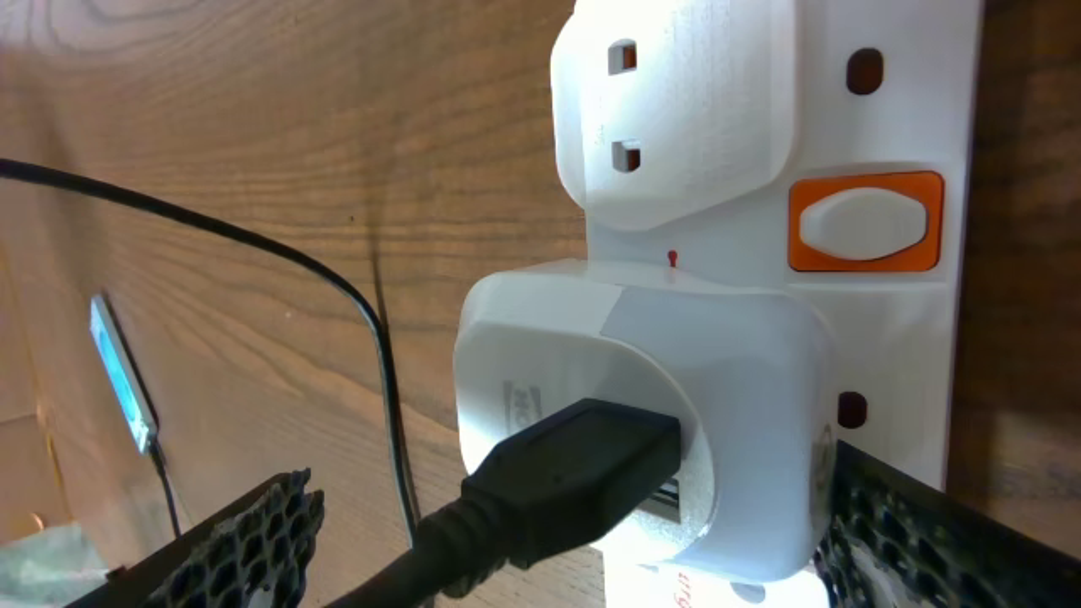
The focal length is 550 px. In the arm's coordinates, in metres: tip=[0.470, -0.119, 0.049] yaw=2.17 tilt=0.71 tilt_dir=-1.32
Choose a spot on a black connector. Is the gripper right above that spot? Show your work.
Black connector: pixel (564, 478)
Spot straight below the gripper: (684, 398)
Offset right in the picture ≈ 0.022 m, ignoring height (the point only appears left of the landing spot because of the viewpoint)
Offset up in the picture ≈ 0.022 m, ignoring height (the point only appears below the landing spot because of the viewpoint)
Picture right, in the arm's axes = (cos(yaw), sin(yaw)) = (cos(2.17), sin(2.17)) = (-0.564, 0.826)
Picture up, in the arm's axes = (-sin(yaw), cos(yaw)) = (-0.826, -0.564)
Move = offset right × picture right + offset up × picture up = 0.022 × (-0.564, 0.826) + 0.022 × (-0.826, -0.564) = (-0.031, 0.006) m
New position = tip + move = (0.470, -0.119) + (-0.031, 0.006) = (0.439, -0.113) m
Distance to move = √((-0.031)² + 0.006²) = 0.032 m
Lined up (within 0.02 m)? 0.032 ≥ 0.02, so no
